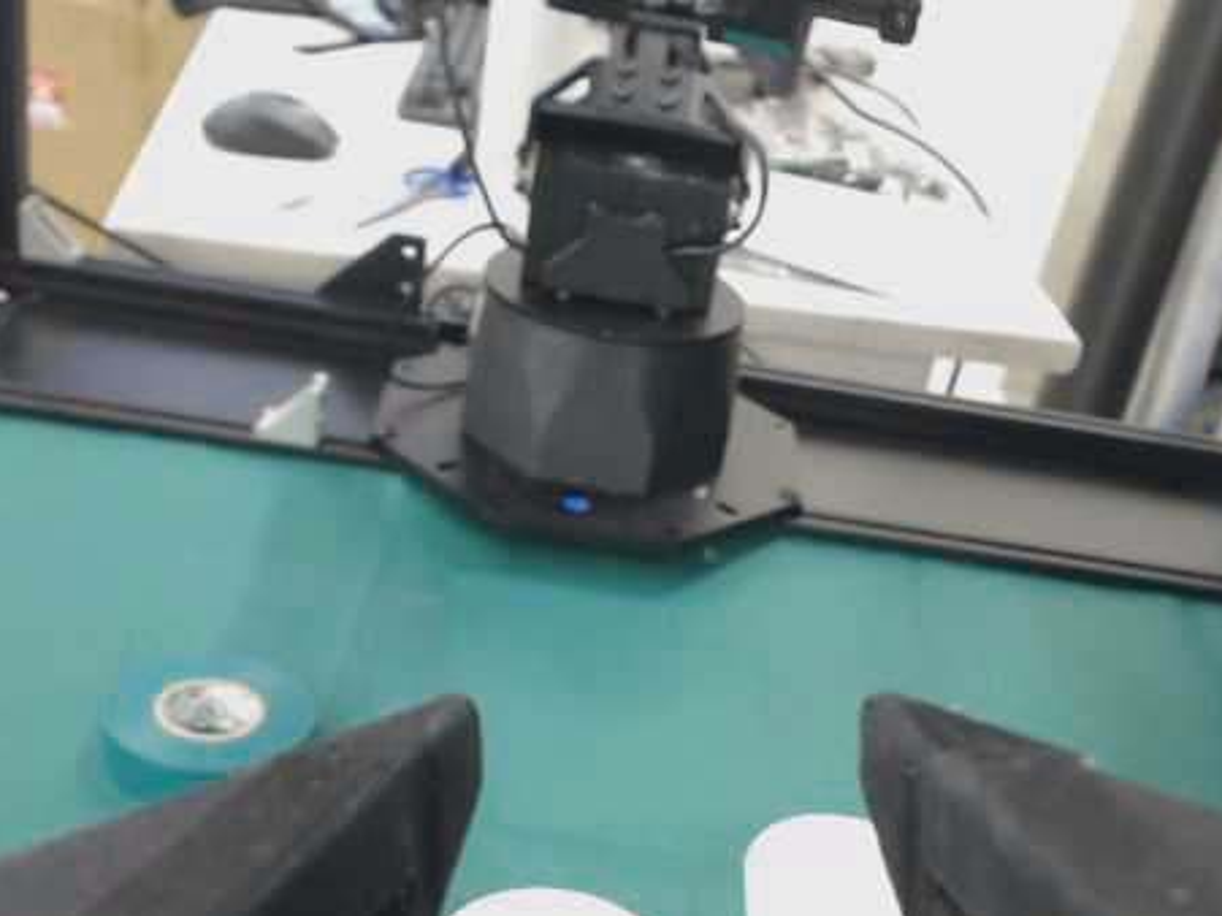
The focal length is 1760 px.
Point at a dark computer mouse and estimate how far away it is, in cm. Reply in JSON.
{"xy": [269, 123], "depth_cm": 133.5}
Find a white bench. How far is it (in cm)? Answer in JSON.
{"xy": [900, 272], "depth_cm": 133.6}
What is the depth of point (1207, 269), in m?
2.969
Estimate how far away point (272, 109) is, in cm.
134.9
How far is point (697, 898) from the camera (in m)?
0.599
